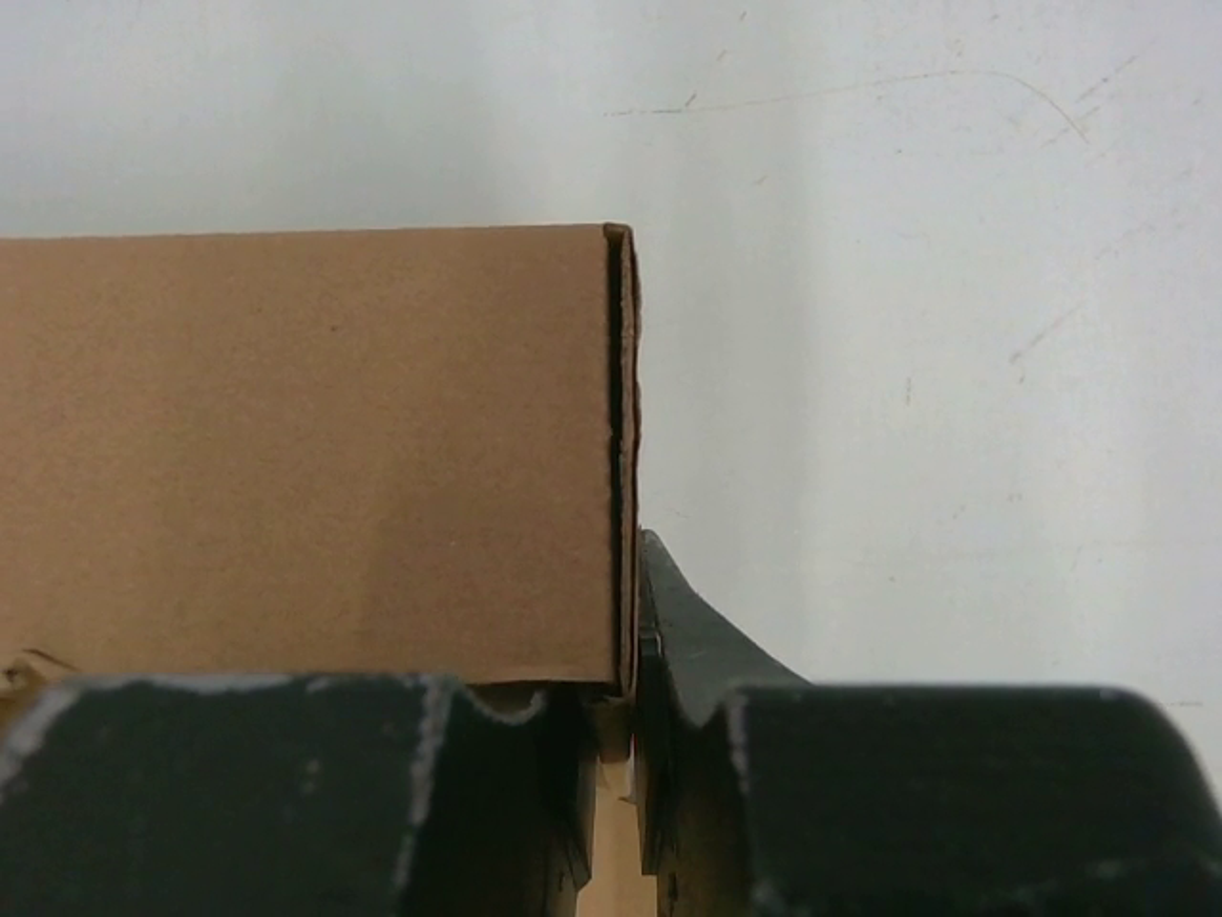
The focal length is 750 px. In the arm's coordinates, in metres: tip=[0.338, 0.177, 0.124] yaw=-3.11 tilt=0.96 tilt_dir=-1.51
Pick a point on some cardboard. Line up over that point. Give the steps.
Cardboard: at (298, 449)
Going straight down, the gripper lands at: (628, 529)
Offset right in the picture ≈ -0.032 m
Offset up in the picture ≈ 0.014 m
Picture right, in the arm's axes = (cos(yaw), sin(yaw)) = (cos(-3.11), sin(-3.11)) = (-1.000, -0.032)
Picture up, in the arm's axes = (-sin(yaw), cos(yaw)) = (0.032, -1.000)
Move = offset right · picture right + offset up · picture up = -0.032 · (-1.000, -0.032) + 0.014 · (0.032, -1.000) = (0.032, -0.013) m
New position = tip + move = (0.338, 0.177) + (0.032, -0.013) = (0.370, 0.164) m
Distance to move = √(0.032² + (-0.013)²) = 0.035 m
Lined up before moving (within 0.02 m)? 0.035 ≥ 0.02, so no
